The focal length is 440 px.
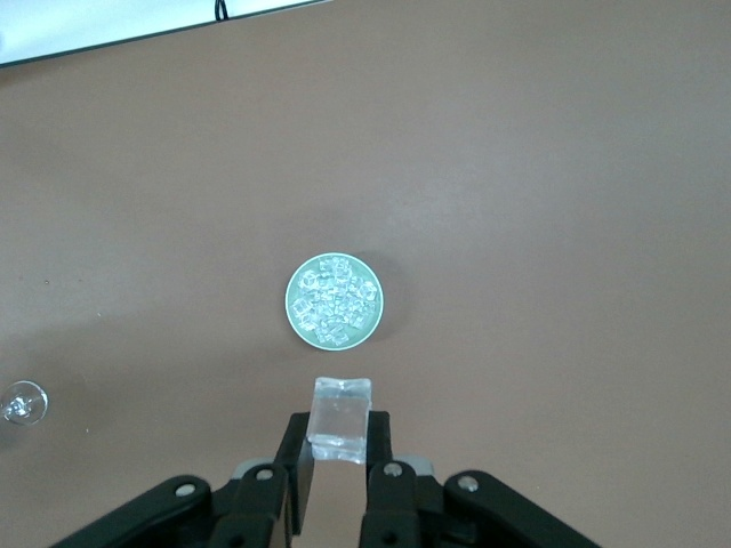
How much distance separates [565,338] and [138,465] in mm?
676

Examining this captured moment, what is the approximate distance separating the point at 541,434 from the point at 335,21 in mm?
686

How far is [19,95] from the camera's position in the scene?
65.9 cm

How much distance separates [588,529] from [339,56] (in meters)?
0.800

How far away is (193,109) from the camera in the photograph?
654 millimetres

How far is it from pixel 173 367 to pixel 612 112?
755 millimetres

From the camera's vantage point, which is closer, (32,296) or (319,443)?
(319,443)

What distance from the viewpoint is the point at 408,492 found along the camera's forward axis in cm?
10.8

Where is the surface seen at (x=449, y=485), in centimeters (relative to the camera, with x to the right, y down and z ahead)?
(2.0, 5.2, 10.9)

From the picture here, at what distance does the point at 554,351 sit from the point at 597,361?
2.63 inches

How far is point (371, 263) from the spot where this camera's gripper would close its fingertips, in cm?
49.8

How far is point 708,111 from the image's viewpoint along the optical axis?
637 millimetres

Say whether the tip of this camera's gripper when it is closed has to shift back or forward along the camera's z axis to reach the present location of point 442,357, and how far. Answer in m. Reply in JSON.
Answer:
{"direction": "forward", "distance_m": 0.494}

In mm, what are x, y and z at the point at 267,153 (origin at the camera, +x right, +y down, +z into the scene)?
(-148, -181, 653)

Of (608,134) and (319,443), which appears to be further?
(608,134)

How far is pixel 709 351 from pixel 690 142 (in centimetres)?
31.0

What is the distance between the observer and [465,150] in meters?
0.647

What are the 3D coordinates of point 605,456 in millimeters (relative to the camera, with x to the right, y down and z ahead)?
(357, 271, 658)

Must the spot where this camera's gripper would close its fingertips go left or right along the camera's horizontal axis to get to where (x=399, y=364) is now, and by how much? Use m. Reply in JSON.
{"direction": "right", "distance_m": 0.057}

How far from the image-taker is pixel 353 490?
66.7 centimetres

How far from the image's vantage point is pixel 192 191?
0.657 metres

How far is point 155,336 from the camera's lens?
666mm

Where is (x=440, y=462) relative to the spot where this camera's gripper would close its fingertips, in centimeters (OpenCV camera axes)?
(12.0, 22.2, 49.9)

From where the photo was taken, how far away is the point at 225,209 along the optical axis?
65.7 cm

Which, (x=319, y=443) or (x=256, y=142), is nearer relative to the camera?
(x=319, y=443)
